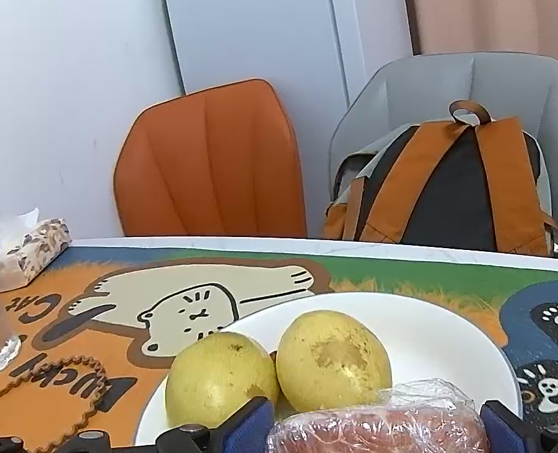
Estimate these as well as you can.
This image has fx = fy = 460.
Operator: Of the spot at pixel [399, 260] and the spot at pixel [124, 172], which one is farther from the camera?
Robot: The spot at pixel [124, 172].
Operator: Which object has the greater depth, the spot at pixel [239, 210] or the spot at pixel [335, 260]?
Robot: The spot at pixel [239, 210].
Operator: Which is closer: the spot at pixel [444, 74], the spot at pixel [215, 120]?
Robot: The spot at pixel [444, 74].
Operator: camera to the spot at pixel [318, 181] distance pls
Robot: 113 centimeters.
